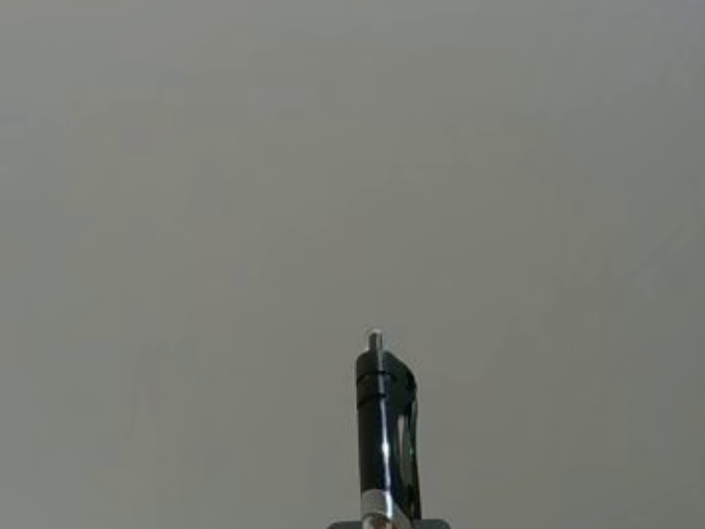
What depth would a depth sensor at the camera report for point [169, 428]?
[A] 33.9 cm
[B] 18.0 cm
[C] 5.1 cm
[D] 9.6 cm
[A] 33.9 cm

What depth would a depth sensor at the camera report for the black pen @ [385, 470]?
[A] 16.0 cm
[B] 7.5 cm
[A] 16.0 cm

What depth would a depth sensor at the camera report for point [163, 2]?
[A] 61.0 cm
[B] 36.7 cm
[B] 36.7 cm

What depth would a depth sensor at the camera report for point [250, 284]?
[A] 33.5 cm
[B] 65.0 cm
[A] 33.5 cm

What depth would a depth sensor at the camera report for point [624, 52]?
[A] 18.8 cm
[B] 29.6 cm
[B] 29.6 cm

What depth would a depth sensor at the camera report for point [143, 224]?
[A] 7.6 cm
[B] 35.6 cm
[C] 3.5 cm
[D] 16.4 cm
[B] 35.6 cm

